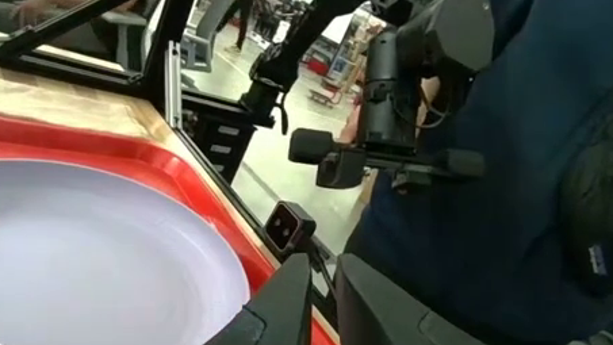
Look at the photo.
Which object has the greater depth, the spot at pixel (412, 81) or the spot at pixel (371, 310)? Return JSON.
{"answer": "spot at pixel (412, 81)"}
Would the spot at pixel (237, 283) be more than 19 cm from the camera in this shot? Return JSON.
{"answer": true}
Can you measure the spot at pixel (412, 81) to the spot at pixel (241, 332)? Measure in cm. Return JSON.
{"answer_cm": 38}
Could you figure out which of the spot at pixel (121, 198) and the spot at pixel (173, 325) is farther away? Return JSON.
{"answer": "spot at pixel (121, 198)"}
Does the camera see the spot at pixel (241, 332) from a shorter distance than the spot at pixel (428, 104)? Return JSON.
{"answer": true}
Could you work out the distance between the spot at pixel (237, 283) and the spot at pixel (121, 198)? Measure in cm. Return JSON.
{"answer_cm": 15}
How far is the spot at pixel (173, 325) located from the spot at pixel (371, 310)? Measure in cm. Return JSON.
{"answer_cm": 28}
